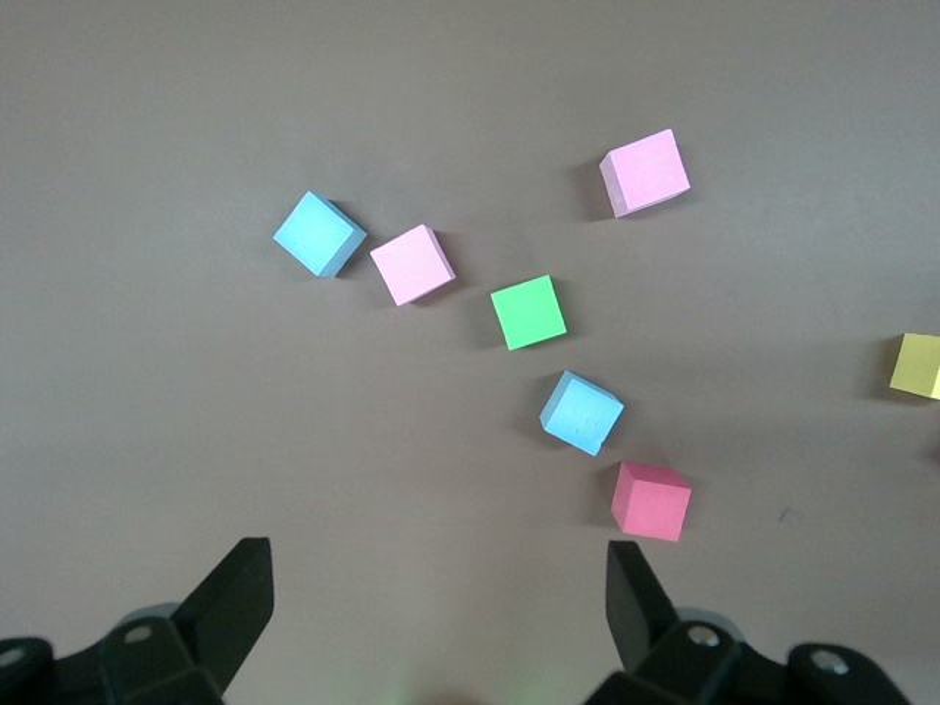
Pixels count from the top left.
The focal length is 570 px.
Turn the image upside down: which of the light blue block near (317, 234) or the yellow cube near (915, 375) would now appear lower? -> the light blue block
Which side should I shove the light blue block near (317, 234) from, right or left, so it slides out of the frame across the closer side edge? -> right
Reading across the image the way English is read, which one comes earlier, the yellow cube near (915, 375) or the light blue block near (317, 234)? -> the light blue block
